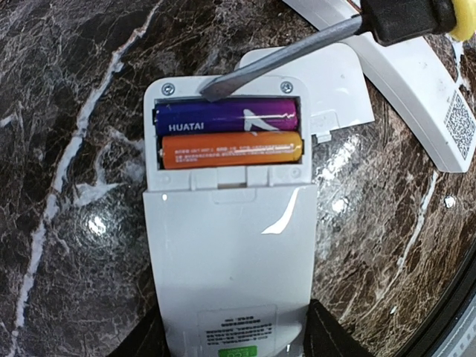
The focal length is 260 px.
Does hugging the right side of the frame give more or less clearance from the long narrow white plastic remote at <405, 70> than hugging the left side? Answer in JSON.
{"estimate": "less"}

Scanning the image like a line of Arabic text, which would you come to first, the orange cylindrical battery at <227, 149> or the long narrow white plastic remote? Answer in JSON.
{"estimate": "the long narrow white plastic remote"}

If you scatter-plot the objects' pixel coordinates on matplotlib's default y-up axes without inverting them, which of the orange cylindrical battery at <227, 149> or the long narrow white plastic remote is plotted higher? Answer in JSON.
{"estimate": "the orange cylindrical battery"}

